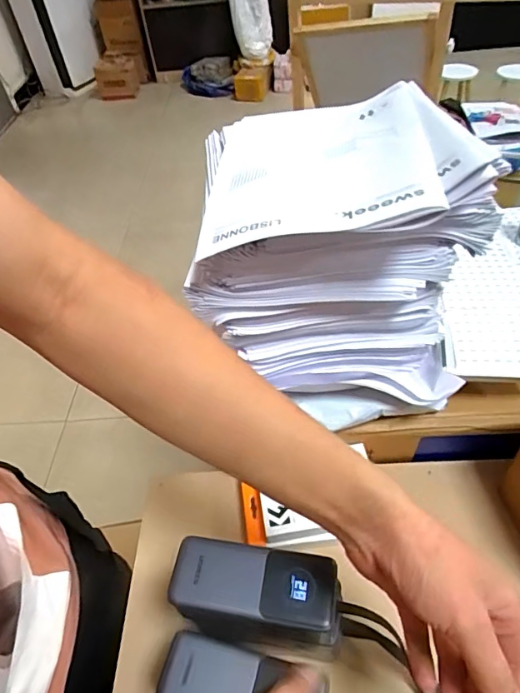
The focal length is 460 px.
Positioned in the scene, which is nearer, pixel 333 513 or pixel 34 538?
pixel 333 513

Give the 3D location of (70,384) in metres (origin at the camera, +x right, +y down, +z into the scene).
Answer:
(-0.767, 0.153, 1.877)

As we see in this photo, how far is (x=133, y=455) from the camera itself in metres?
1.678

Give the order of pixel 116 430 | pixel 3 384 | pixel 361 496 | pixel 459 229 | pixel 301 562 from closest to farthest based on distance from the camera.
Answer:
pixel 361 496 < pixel 301 562 < pixel 459 229 < pixel 116 430 < pixel 3 384

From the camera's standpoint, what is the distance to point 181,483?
1.909 ft

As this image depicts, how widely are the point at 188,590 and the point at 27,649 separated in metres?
0.130

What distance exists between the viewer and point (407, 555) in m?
0.257

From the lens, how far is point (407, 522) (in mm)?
261

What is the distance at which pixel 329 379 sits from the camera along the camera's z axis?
1.619 ft

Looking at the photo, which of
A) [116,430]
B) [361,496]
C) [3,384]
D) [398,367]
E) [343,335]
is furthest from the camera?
[3,384]

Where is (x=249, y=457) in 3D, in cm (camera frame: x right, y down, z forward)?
(-0.6, 6.7, 28.1)

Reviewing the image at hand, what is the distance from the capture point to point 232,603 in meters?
0.356

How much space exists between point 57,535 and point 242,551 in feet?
0.585

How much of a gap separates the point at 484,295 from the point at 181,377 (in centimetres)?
42.5

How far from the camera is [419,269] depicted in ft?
1.443

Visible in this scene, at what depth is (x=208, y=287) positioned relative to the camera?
17.68 inches

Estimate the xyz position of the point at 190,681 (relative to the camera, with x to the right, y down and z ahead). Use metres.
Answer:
(-0.055, 0.264, 0.366)

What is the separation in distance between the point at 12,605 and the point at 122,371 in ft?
0.653

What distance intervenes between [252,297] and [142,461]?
1.371 meters

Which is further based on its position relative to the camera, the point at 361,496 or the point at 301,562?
the point at 301,562

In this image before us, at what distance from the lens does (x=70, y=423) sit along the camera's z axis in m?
1.650

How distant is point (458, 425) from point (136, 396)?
1.333ft

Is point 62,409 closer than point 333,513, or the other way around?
point 333,513
